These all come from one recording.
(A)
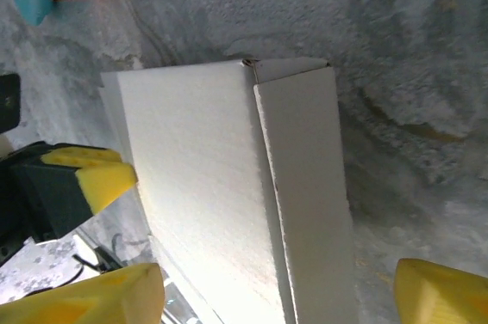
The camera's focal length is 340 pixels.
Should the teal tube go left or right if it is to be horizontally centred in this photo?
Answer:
right
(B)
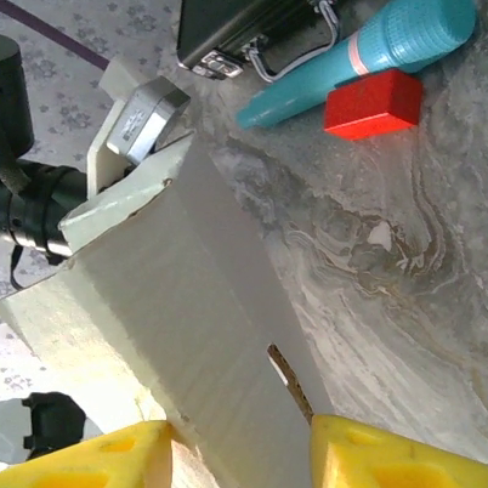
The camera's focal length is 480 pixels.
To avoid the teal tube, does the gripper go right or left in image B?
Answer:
left
